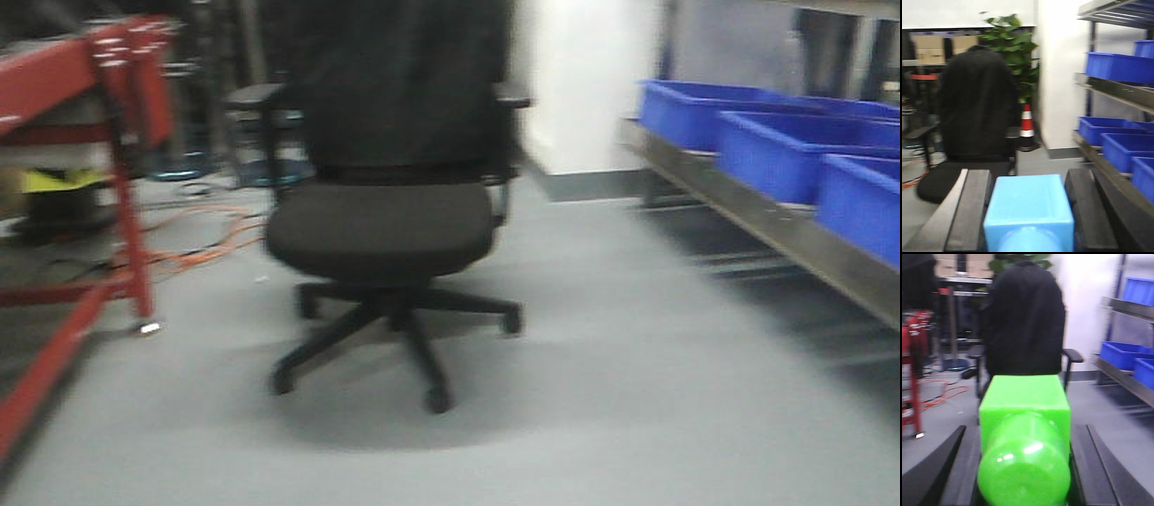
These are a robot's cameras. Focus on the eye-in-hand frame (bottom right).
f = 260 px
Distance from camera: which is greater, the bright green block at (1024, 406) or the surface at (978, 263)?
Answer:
The surface at (978, 263) is the more distant one.
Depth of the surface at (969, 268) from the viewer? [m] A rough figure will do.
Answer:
2.40 m or so.
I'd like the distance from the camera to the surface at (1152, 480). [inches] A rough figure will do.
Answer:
The surface at (1152, 480) sits about 59 in away.
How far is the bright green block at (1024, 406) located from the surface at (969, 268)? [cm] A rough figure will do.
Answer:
Around 260 cm.
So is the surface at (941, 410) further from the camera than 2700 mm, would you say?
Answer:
No.
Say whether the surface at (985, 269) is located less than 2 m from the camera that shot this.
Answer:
No.
